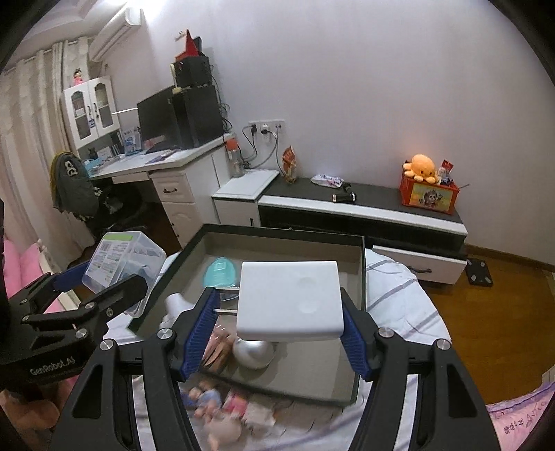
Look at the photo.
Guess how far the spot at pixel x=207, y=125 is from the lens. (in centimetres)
Somewhere near 113.4 centimetres.
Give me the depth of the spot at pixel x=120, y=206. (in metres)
I'd estimate 1.482 metres.
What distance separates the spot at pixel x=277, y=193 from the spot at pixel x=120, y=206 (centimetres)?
Close to 135.8 centimetres.
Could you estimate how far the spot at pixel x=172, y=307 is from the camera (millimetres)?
Estimated at 239 millimetres.
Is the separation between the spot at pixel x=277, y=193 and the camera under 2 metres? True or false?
true
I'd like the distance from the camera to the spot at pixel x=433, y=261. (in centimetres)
I'd estimate 88.1 centimetres.
